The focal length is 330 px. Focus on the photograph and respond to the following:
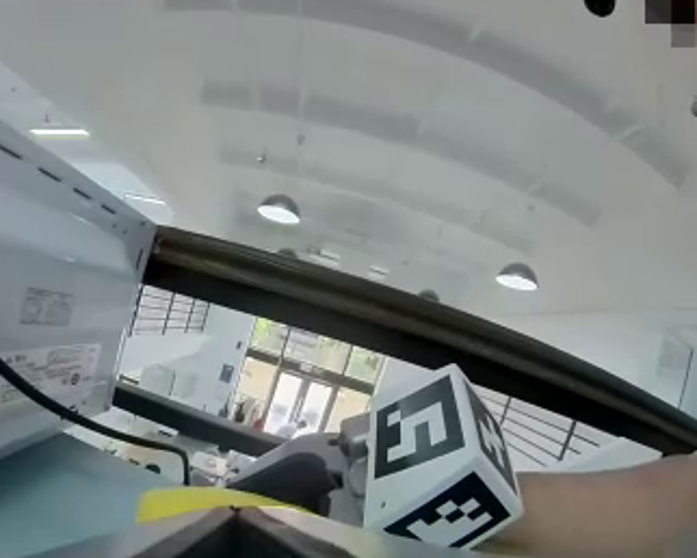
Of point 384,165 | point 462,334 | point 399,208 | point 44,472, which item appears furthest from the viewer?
point 399,208

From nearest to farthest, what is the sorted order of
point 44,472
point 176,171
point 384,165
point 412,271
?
point 44,472, point 176,171, point 384,165, point 412,271

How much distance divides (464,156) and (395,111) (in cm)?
105.1

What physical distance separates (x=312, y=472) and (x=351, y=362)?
6736 mm

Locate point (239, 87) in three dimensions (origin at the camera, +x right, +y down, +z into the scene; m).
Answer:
(-1.172, -2.419, 3.751)

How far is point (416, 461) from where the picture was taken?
0.470 feet

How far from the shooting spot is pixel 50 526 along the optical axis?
12.5 centimetres

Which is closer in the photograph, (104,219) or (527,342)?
(104,219)

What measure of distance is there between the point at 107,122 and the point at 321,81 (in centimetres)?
231.1

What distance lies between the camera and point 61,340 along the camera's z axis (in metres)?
0.18

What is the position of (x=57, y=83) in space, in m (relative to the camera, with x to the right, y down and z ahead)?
(-1.993, -1.662, 1.729)

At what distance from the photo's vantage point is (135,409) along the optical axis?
13.47 inches

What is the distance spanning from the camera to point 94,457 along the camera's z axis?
0.23 metres

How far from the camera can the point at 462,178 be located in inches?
183.50

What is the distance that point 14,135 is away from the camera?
0.13 metres

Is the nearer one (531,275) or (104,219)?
(104,219)

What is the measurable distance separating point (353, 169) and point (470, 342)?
4.91m

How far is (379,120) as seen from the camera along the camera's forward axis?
4.05m

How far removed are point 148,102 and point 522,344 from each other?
3.82m

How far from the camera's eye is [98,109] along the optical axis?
2.27m

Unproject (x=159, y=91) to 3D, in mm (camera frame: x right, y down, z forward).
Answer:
(-1802, -2095, 2942)

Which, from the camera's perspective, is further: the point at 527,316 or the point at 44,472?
the point at 527,316

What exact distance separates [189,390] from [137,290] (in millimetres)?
6469
